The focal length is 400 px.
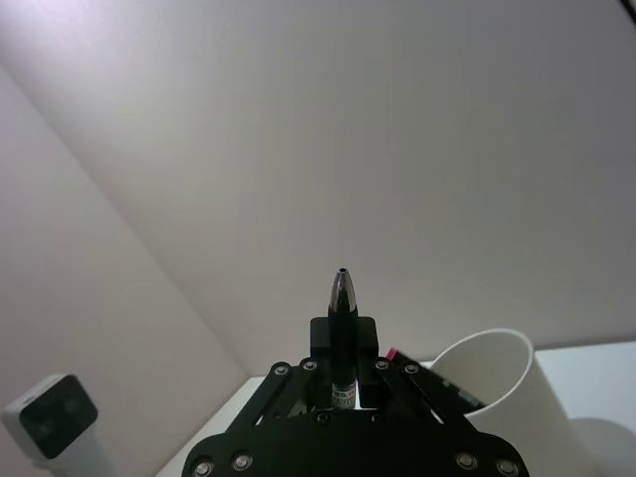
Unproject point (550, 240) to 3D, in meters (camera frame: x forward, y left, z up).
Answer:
(0.370, -0.214, -0.002)

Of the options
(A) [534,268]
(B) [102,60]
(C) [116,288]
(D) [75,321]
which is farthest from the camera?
(C) [116,288]

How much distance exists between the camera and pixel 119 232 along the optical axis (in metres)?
0.93

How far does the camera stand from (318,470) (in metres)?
0.10

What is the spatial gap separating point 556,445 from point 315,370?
20.5cm

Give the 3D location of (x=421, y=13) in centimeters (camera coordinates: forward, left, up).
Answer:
(33.1, -8.5, 18.5)

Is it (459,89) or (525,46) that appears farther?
(459,89)

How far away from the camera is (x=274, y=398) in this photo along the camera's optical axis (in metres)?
0.14

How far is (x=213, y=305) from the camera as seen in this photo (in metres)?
0.93

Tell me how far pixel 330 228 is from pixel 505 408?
340 mm

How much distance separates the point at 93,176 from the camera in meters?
0.95

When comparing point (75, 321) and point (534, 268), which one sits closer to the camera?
point (534, 268)

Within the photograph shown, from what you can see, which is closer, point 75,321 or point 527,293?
point 527,293

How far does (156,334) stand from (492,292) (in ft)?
2.50

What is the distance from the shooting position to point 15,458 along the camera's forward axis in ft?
2.33

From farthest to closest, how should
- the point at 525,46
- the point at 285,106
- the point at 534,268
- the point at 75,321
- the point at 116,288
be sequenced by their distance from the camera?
the point at 116,288, the point at 75,321, the point at 285,106, the point at 534,268, the point at 525,46

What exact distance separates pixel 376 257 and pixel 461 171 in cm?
17.4

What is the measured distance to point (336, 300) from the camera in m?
0.16

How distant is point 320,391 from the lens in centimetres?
15.0

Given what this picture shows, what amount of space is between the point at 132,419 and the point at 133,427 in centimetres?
1.7

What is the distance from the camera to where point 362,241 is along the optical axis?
522 mm

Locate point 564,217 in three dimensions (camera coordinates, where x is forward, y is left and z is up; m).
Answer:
(0.351, -0.216, 0.018)

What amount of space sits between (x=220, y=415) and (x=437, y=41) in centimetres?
89.9
